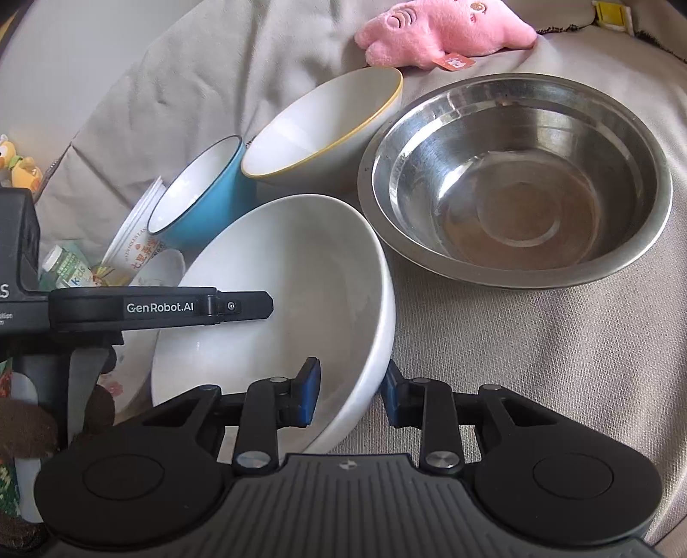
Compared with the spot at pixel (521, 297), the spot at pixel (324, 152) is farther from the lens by 40 millimetres.
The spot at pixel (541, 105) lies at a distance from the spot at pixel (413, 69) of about 278 millimetres.
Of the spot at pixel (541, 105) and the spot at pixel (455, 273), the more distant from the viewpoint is the spot at pixel (541, 105).
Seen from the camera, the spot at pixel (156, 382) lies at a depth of 147 millimetres.
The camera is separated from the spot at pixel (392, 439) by 142 millimetres.
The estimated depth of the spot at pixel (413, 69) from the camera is 355 millimetres.
